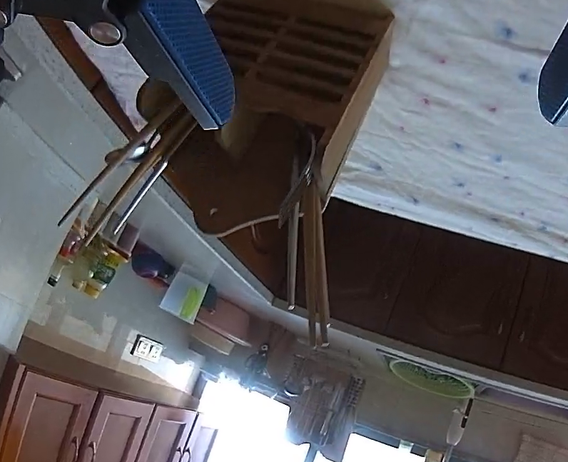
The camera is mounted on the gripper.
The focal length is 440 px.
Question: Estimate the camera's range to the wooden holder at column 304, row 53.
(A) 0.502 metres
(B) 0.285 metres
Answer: (B)

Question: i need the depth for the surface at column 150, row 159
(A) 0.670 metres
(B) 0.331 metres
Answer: (B)

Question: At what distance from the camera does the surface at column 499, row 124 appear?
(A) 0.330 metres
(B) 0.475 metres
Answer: (A)

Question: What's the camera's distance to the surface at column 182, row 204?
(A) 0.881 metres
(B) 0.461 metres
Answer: (A)

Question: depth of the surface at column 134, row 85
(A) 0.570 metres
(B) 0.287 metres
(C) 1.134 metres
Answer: (A)

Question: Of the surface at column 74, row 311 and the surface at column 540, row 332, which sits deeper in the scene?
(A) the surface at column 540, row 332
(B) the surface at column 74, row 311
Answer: (B)

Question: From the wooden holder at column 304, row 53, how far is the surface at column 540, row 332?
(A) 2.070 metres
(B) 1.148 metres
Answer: (B)

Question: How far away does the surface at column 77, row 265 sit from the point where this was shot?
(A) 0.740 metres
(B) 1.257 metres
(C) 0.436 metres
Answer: (B)

